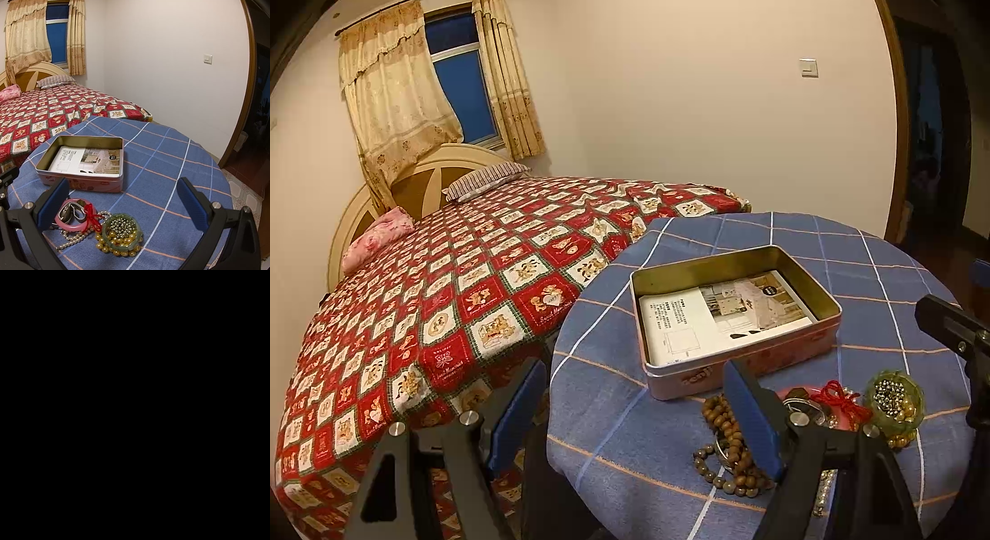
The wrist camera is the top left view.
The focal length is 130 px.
1. Nearer to camera: the metal watch near <69, 211>, or the open pink tin box near <83, 180>?
the metal watch
2. Nearer to camera: the round blue checked table near <167, 166>, or the red patterned cover near <21, 119>?
the round blue checked table
3. Nearer to camera: the spot at <49, 52>, or the spot at <47, 109>?
the spot at <47, 109>
4. Nearer to camera: the spot at <105, 247>, or the spot at <157, 203>?
the spot at <105, 247>
5. Nearer to camera: the spot at <215, 156>, or the spot at <208, 49>?
the spot at <208, 49>
6. How far does the spot at <71, 138> lie from the point of view of this shot in mm?
346 millimetres
7. What's the distance between the open pink tin box near <83, 180> and the round blue checked table near <167, 166> in mm?
217 millimetres
